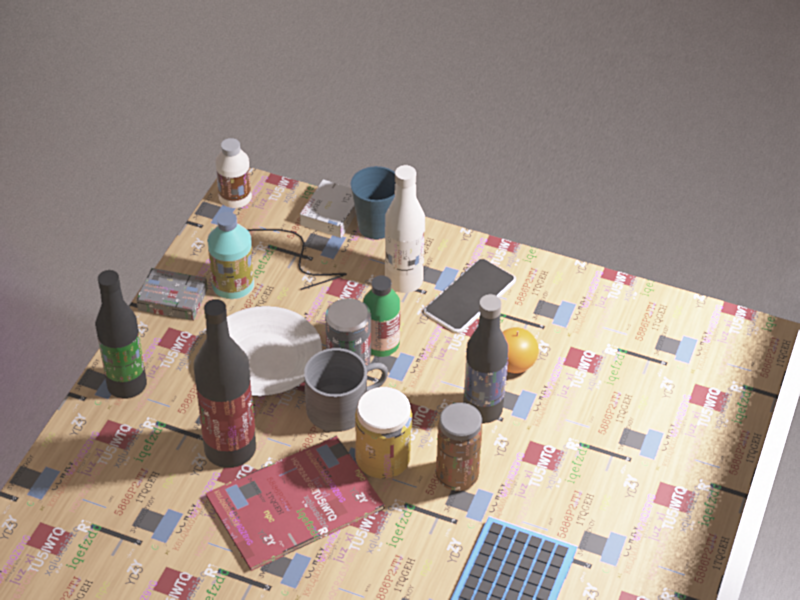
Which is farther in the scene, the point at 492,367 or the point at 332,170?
the point at 332,170

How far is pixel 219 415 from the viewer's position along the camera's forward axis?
2.249m

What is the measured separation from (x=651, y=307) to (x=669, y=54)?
161.0cm

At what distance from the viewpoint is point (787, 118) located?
3.862 m

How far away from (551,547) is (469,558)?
4.47 inches

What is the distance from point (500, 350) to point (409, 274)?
0.987 feet

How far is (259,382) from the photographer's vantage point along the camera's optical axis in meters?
2.441

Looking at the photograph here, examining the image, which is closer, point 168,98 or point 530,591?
point 530,591

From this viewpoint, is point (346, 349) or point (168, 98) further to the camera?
point (168, 98)

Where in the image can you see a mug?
(337, 387)

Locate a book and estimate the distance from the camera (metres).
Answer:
(294, 502), 2.287 metres

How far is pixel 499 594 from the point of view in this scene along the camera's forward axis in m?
2.180

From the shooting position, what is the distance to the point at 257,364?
8.086 ft

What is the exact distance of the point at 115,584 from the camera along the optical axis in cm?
220.4

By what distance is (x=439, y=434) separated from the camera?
88.35 inches

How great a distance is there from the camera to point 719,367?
8.120ft

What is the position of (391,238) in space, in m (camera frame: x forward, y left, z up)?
(2.494, 0.013, 0.094)

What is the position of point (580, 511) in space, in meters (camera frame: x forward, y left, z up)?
(2.293, -0.254, -0.297)

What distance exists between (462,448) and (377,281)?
309 millimetres
